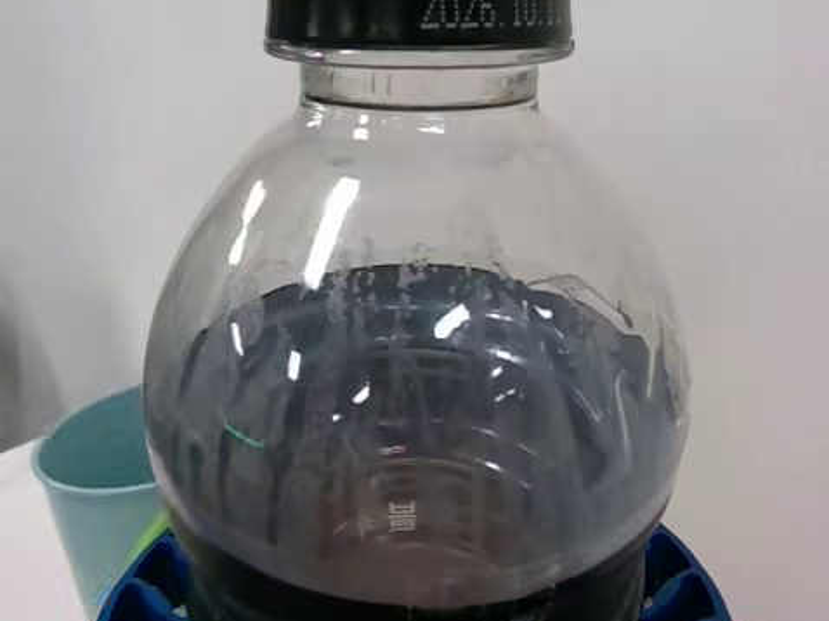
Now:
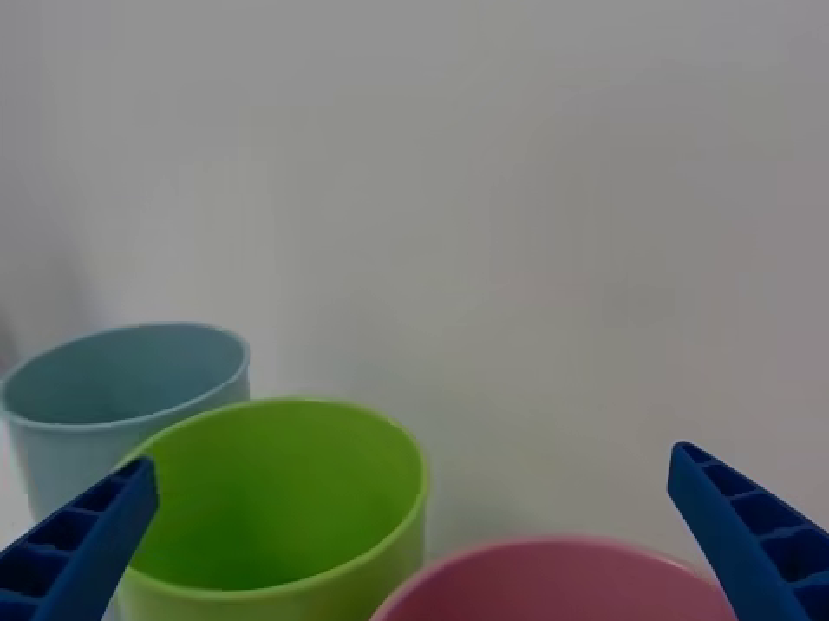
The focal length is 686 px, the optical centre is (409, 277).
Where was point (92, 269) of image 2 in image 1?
[121, 311]
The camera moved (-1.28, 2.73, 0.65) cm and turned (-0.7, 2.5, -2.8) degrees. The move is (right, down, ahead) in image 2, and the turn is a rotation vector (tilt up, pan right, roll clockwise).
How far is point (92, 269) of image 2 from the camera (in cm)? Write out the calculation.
Match in image 1: (121, 311)
Lens distortion: small
Without the rotation = (121, 311) rotated by (0.7, -2.5, 2.8) degrees = (84, 288)
Disparity in y = 288 - 269 = 19 px
Pixels from centre = 288 - 277 = 11 px
Depth = (focal length · move down - pixels from centre · move ahead) / disparity = (686 · 2.73 - 11 · 0.65) / 19 = (1872.78 - 7.15) / 19 = 1865.63 / 19 = 98.2 cm
